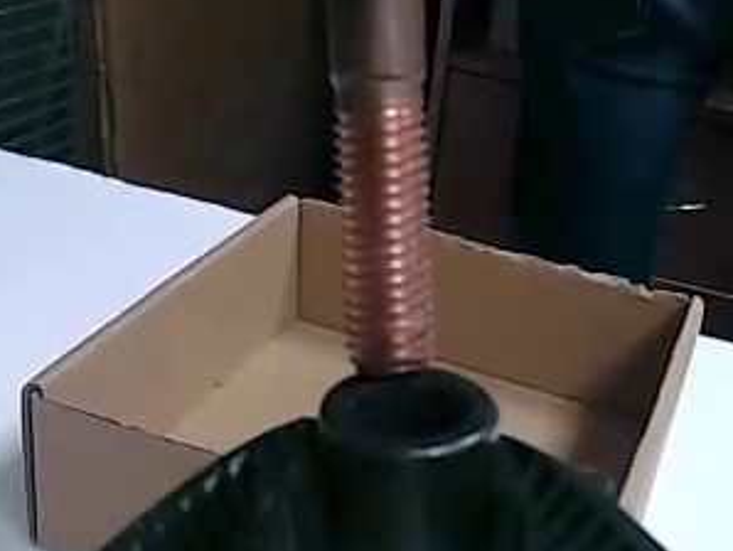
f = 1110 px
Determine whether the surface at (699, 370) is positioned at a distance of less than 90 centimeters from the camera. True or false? true
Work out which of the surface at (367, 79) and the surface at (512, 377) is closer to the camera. surface at (367, 79)
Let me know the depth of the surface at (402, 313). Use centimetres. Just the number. 13.3
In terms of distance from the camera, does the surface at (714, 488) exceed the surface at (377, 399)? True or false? true
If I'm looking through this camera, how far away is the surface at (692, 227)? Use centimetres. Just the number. 147.6
